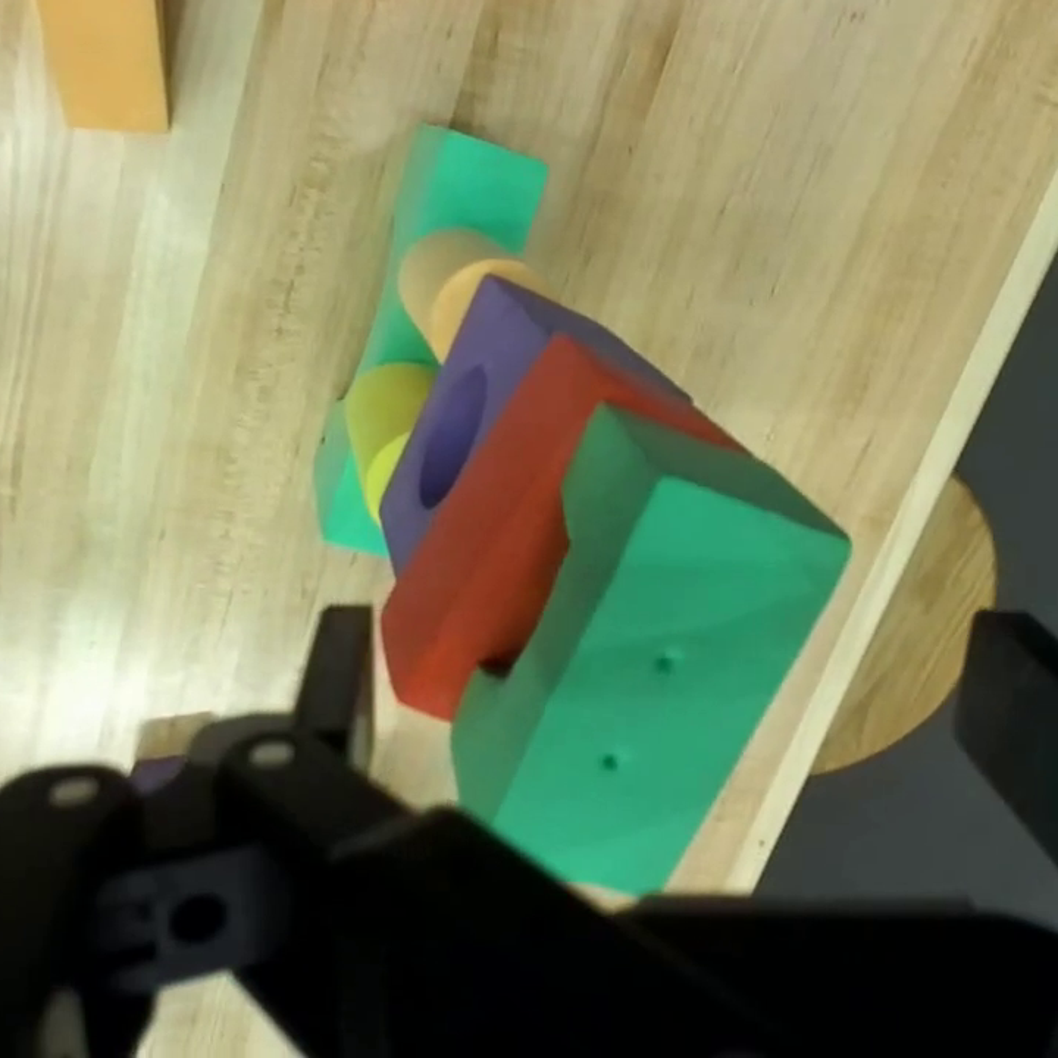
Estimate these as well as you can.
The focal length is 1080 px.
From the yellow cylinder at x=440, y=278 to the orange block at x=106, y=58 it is 0.156 m.
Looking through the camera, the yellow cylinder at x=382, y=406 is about 0.347 m away.
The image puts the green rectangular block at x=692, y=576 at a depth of 0.170 m.
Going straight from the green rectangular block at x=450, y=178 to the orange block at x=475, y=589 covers 0.200 m.
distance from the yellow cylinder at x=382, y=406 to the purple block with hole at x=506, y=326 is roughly 0.095 m
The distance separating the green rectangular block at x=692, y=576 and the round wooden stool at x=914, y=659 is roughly 0.935 m.
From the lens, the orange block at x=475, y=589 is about 0.207 m away.
